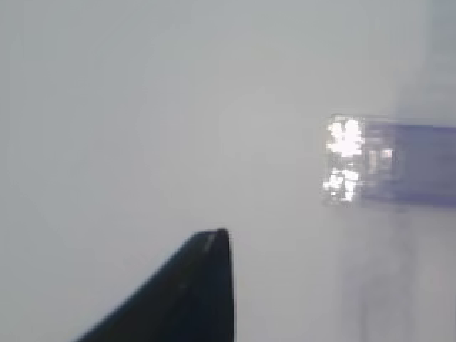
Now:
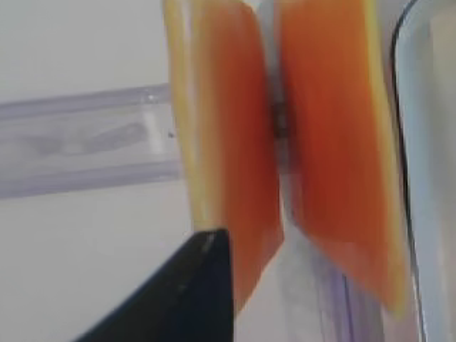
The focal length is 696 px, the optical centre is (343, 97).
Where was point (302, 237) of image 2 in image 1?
out of view
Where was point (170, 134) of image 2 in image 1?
out of view
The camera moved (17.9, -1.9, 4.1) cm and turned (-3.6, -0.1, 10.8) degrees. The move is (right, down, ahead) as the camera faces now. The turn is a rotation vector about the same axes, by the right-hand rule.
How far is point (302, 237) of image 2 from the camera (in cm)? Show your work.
In image 1: out of view, so can't triangulate
Estimated depth ≈ 25.8 cm
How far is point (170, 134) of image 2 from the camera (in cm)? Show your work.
In image 1: out of view, so can't triangulate
Estimated depth ≈ 25.7 cm
